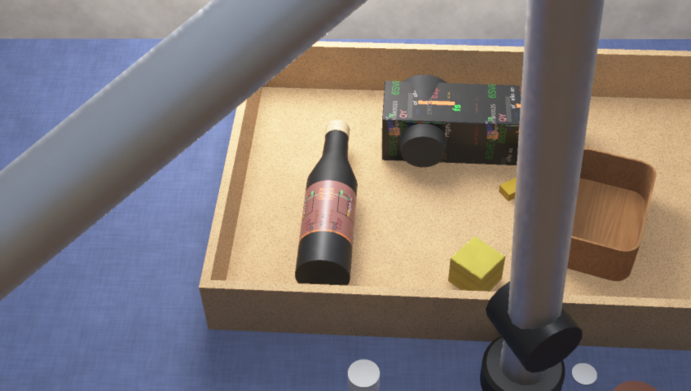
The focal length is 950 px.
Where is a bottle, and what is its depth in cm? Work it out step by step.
Location: (328, 214)
Opposite edges: (304, 200), (355, 204)
Size in the image = √((355 − 304)² + (204 − 200)²) = 51 px
True size ≈ 5.8 cm
Distance = focal length × true size ÷ size in the image = 950 × 5.8 ÷ 51 = 108.0 cm
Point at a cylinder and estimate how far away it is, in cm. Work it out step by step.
Location: (363, 376)
Opposite edges: (348, 375), (379, 375)
Size in the image = 379 − 348 = 31 px
True size ≈ 3.1 cm
Distance = focal length × true size ÷ size in the image = 950 × 3.1 ÷ 31 = 95.0 cm
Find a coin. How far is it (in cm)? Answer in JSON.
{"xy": [584, 374], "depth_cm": 96.7}
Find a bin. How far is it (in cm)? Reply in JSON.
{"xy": [609, 214], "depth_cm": 110.5}
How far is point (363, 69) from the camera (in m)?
1.240
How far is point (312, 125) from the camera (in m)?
1.222
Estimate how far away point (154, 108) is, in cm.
43.9
